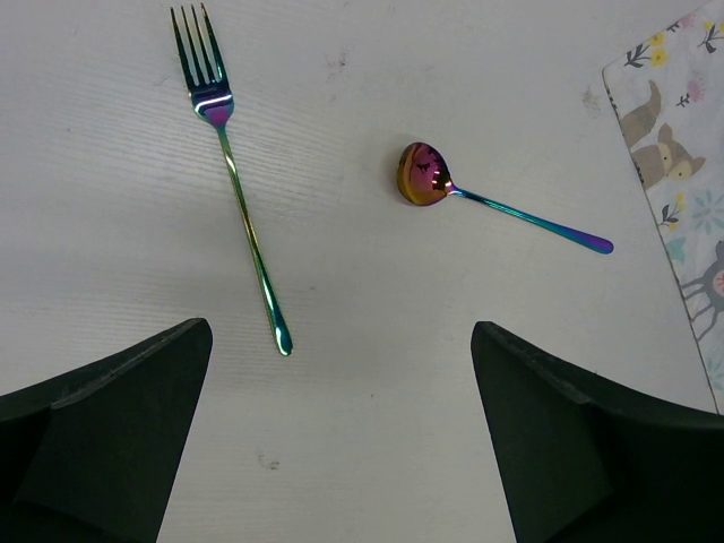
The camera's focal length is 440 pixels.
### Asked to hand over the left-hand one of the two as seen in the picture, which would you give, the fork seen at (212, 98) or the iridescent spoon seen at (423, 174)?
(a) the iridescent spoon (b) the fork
b

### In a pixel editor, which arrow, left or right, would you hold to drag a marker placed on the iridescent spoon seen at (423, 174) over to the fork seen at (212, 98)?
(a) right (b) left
b

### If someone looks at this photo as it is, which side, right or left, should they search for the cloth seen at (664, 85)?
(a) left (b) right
b

